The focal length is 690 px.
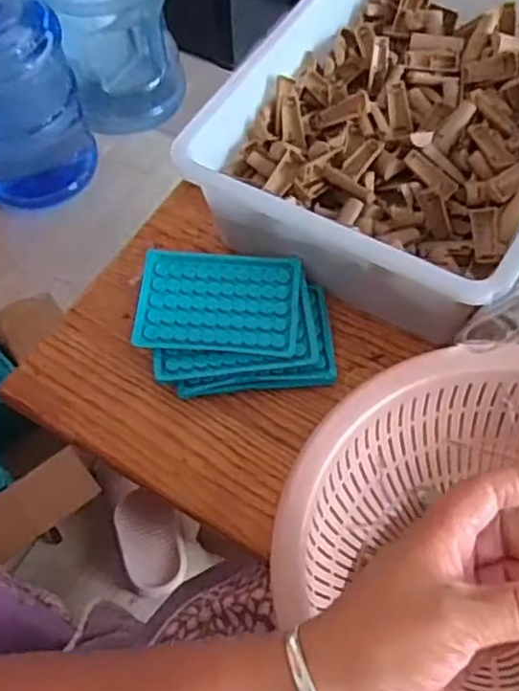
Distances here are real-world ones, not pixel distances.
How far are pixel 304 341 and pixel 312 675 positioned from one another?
32.4cm

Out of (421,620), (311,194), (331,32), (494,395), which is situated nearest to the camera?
(421,620)

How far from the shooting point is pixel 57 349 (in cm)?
59.9

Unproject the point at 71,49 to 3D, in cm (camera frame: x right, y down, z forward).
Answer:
(-33.8, -53.1, 127.5)

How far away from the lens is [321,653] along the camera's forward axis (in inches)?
10.79

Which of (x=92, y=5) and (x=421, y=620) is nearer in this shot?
(x=421, y=620)

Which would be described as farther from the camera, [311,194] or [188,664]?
[311,194]

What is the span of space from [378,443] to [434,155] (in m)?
0.27

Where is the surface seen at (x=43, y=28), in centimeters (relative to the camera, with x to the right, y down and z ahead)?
(-34.2, -50.1, 112.4)

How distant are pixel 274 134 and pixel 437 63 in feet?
0.57

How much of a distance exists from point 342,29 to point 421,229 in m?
0.24

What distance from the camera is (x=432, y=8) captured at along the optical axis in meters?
0.68

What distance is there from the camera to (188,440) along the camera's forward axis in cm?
55.1

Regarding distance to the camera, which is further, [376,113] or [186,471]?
[376,113]

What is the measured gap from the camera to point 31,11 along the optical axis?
110.4cm

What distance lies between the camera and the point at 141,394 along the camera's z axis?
57.8cm

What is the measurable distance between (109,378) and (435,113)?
0.37 meters

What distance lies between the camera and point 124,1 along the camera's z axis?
1256mm

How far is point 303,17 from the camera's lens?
2.095 feet

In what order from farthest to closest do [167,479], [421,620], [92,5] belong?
[92,5] > [167,479] > [421,620]

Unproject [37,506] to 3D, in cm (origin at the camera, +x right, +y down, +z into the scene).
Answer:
(-28.9, 21.1, 88.7)

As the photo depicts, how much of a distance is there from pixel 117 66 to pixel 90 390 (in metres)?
0.95

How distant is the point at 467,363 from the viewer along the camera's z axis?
0.45 metres
